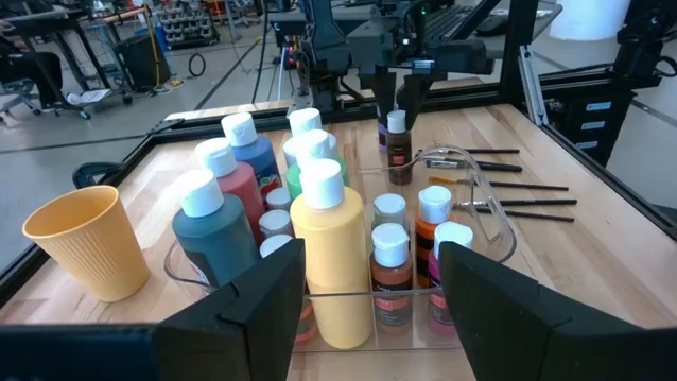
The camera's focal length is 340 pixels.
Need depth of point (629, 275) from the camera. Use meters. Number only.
0.316

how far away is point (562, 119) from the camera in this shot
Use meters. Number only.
0.692

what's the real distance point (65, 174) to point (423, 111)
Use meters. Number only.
2.913

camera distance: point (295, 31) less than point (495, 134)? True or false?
False

